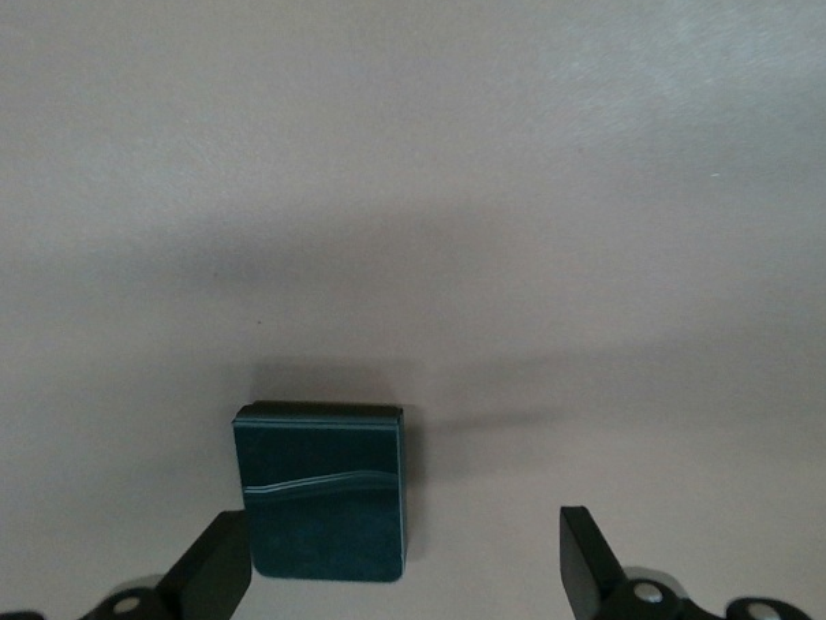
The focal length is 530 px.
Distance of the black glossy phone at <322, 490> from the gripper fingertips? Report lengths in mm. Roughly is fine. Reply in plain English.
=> Roughly 68 mm.
